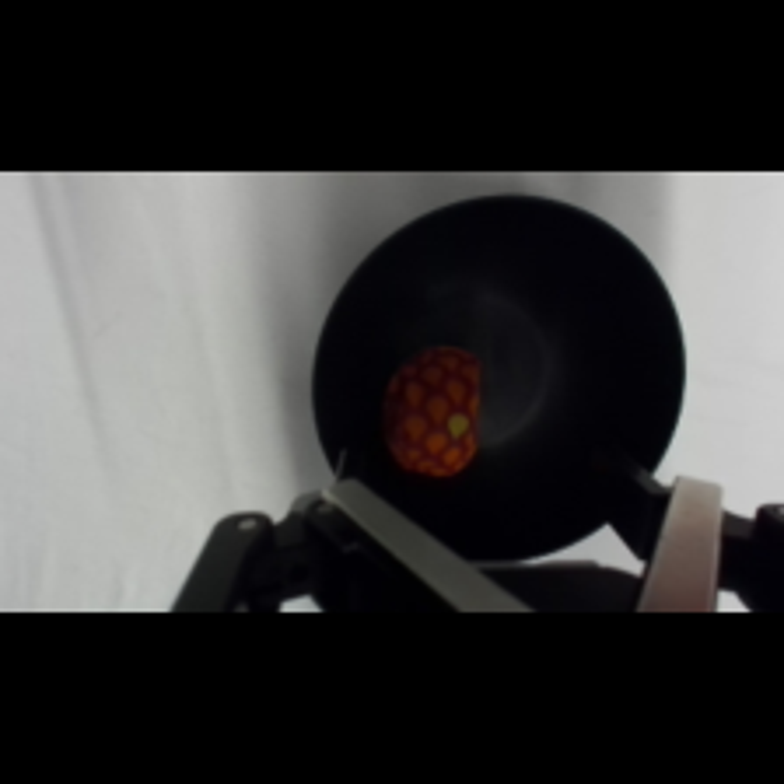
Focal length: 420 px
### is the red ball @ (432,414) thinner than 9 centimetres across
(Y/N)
Y

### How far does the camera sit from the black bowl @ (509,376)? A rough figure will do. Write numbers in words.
Twenty-five centimetres

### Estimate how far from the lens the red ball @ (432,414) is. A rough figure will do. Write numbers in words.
Twenty-four centimetres

